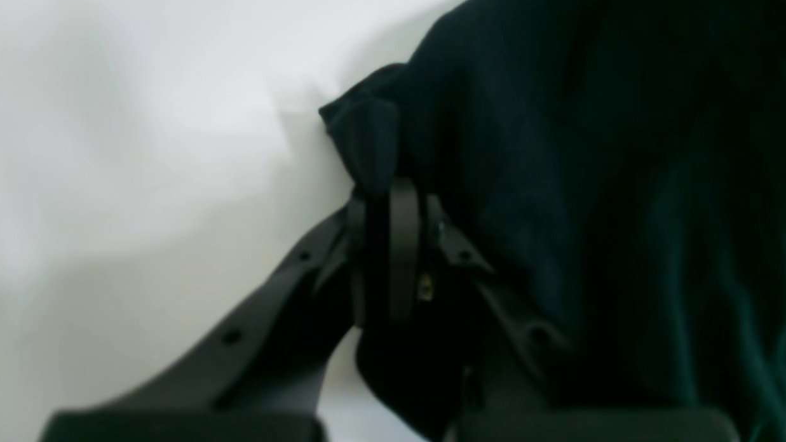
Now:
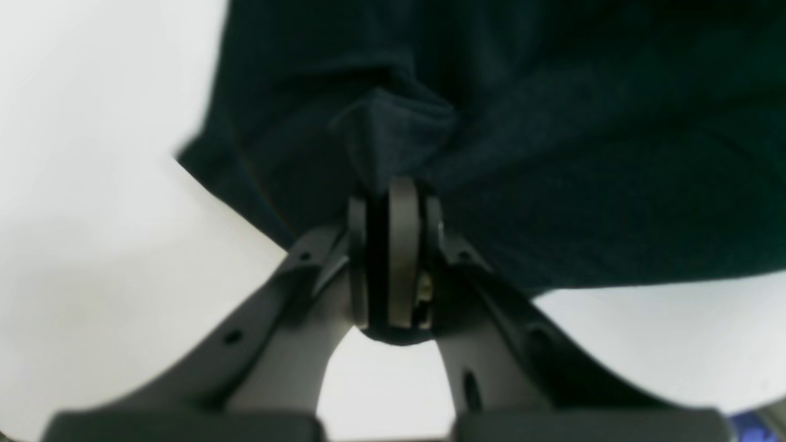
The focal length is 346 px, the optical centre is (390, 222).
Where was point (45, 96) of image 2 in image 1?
out of view
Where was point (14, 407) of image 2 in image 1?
out of view
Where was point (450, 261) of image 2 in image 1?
on the gripper
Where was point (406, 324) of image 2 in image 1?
on the gripper
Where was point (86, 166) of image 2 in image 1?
out of view
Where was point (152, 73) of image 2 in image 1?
out of view
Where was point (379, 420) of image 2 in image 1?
out of view
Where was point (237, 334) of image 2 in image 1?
on the gripper
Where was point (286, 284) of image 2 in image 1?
on the gripper
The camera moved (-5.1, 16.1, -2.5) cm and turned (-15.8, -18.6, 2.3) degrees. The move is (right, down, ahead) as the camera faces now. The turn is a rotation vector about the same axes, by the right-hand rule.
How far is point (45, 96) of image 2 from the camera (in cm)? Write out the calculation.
In image 1: out of view, so can't triangulate
Estimated depth: about 20.3 cm
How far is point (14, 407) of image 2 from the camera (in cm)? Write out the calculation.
In image 1: out of view, so can't triangulate
Estimated depth: about 25.0 cm
